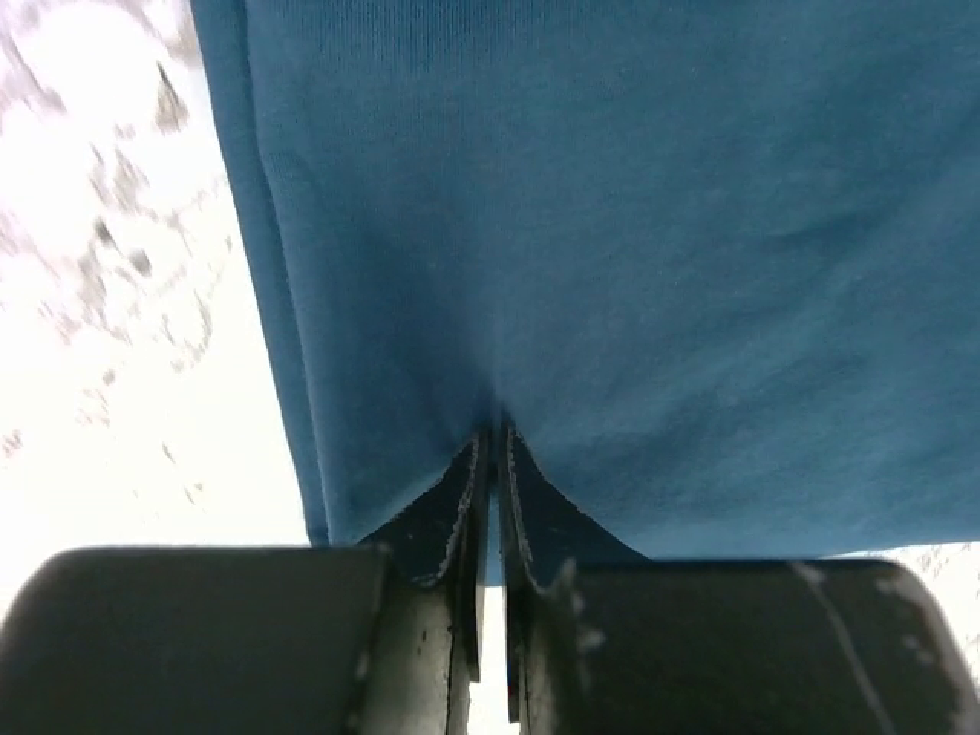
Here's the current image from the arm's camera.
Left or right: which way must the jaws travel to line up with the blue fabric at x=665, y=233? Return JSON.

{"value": "right"}

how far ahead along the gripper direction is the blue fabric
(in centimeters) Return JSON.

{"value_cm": 2.5}

